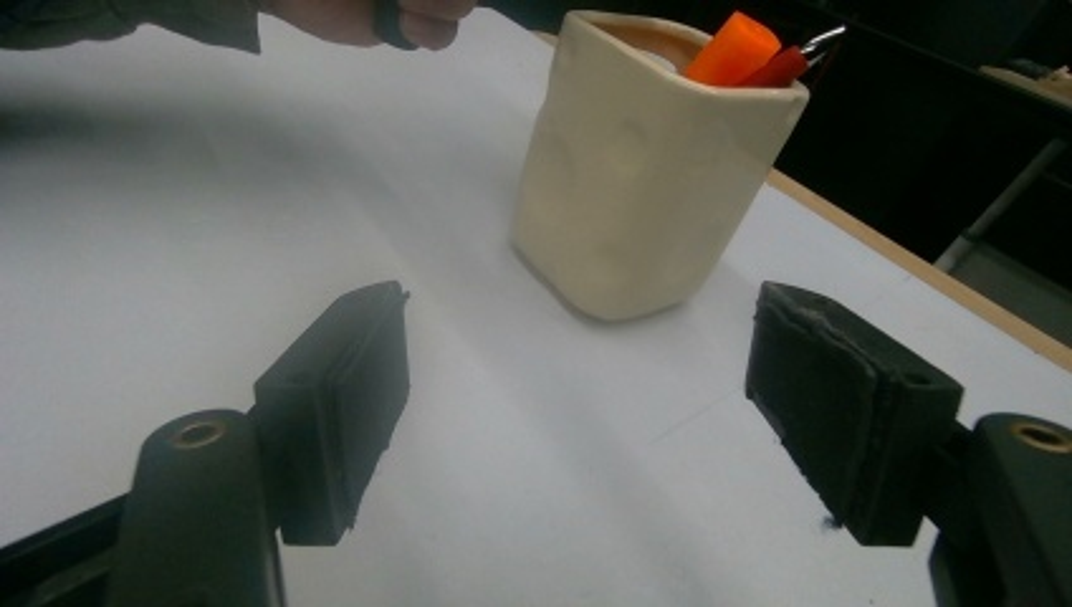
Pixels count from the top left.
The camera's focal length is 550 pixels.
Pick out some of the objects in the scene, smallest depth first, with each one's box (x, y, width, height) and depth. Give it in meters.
- cream ceramic cup: [513, 10, 296, 311]; 0.194 m
- red pen: [738, 25, 106, 64]; 0.207 m
- orange marker: [685, 13, 96, 73]; 0.209 m

